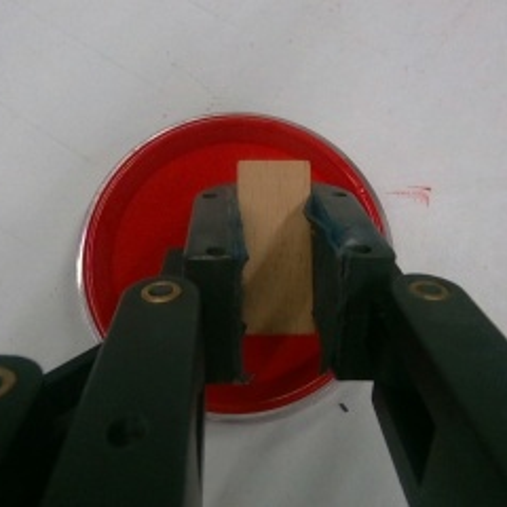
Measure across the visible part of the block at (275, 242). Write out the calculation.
Actual size: about 3.7 cm
Edges: (273, 160), (278, 333)
Size in the image = sqrt((278 - 273)^2 + (333 - 160)^2) = 173 px
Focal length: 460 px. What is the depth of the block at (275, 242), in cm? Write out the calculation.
Distance = focal length * actual size / size in the image = 460 * 3.7 / 173 = 9.8 cm
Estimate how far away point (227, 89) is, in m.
0.14
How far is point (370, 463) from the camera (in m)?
0.12
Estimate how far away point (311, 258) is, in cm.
9.8
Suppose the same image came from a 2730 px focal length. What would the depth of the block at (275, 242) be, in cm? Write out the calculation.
Distance = focal length * actual size / size in the image = 2730 * 3.7 / 173 = 58.4 cm
